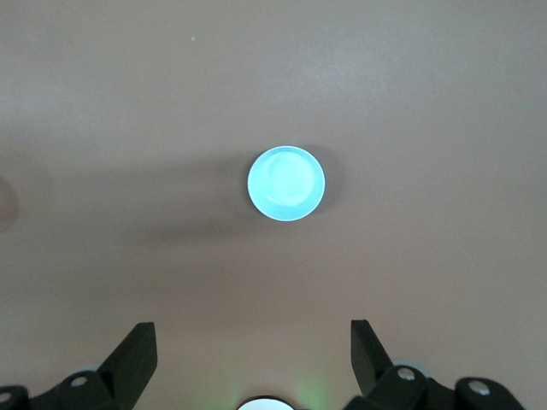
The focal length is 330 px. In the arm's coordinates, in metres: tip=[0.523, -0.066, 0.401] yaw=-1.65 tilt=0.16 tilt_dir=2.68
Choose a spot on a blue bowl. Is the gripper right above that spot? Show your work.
Blue bowl: at (285, 183)
Spot straight below the gripper: (280, 179)
Offset right in the image: about 0.007 m
Offset up in the image: about -0.005 m
Image right, in the arm's axes = (cos(yaw), sin(yaw)) = (cos(-1.65), sin(-1.65)) = (-0.079, -0.997)
Image up, in the arm's axes = (-sin(yaw), cos(yaw)) = (0.997, -0.079)
Move = offset right * image right + offset up * image up = 0.007 * (-0.079, -0.997) + (-0.005) * (0.997, -0.079) = (-0.006, -0.007) m
New position = tip + move = (0.523, -0.066) + (-0.006, -0.007) = (0.517, -0.073) m
Distance to move = sqrt((-0.006)^2 + (-0.007)^2) = 0.009 m
Lined up (within 0.02 m)? 0.009 < 0.02, so yes
